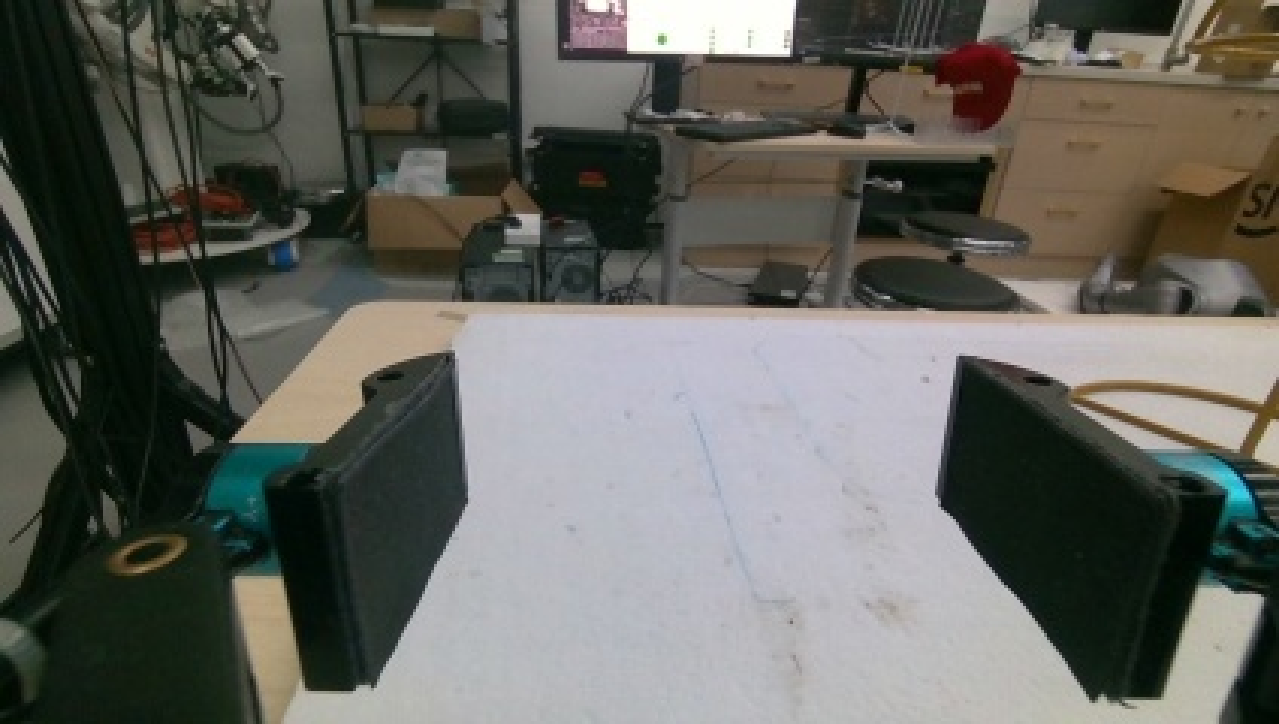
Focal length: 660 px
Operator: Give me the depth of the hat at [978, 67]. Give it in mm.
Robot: 1552 millimeters
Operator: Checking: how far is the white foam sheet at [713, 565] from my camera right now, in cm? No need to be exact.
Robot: 23 centimeters
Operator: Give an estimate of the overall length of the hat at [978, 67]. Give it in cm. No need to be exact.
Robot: 20 centimeters
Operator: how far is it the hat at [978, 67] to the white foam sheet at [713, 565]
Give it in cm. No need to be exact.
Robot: 172 centimeters
